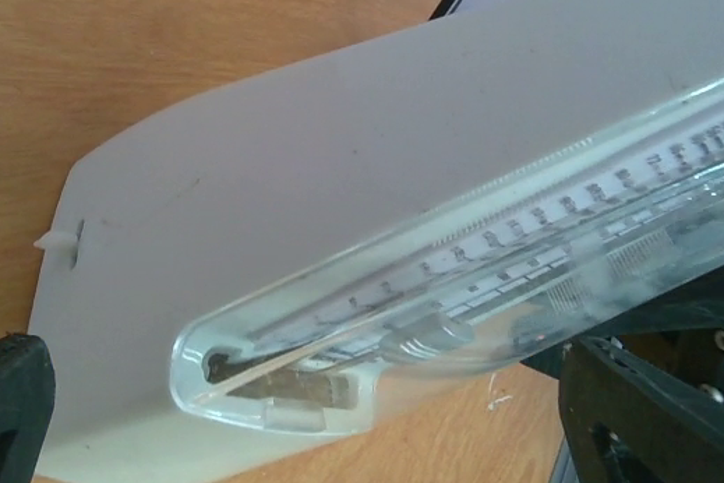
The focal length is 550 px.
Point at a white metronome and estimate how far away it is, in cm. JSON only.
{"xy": [345, 233], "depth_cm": 10.7}
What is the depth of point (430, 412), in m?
0.31
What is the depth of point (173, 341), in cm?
12.2
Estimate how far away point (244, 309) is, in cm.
11.7
